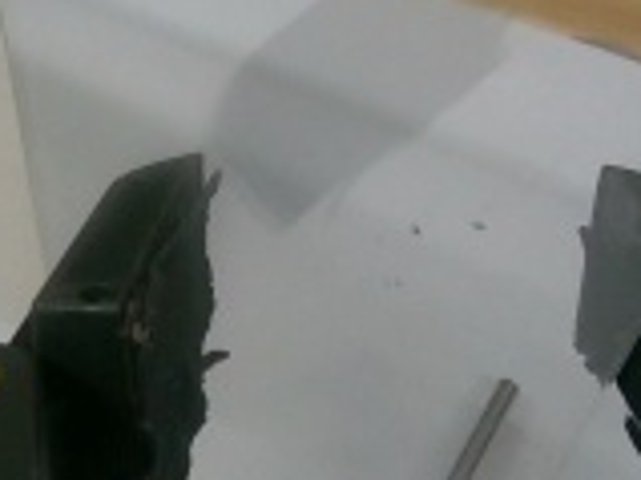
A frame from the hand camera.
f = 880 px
Question: Camera-to-spot at 167,381 range? Measure in inches.
Answer: About 3.3 in.

Question: Would the spot at 622,320 be more than 7.9 in from the camera in this shot?
Answer: No.

Question: What's the camera depth reading for the spot at 50,441? Measure in inches.
Answer: About 2.7 in.

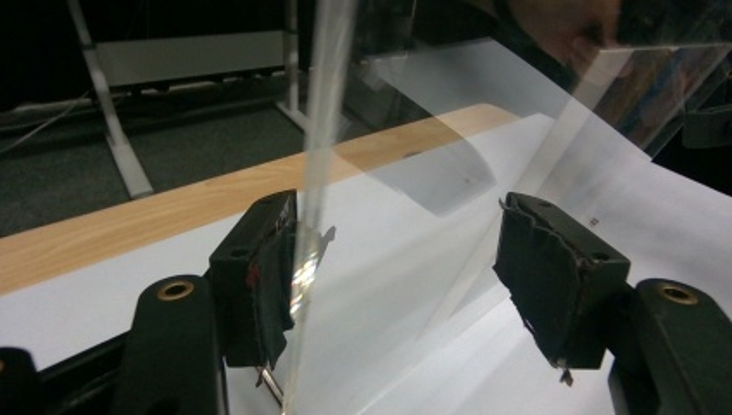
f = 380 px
Question: Camera-to-spot at 99,325 range? Measure in inches.
Answer: About 8.8 in.

Question: Would the spot at 254,149 be more than 120 in from the camera in this shot?
Answer: No.

Question: What's the camera depth reading for the spot at 173,127? Measure in inches.
Answer: About 65.7 in.

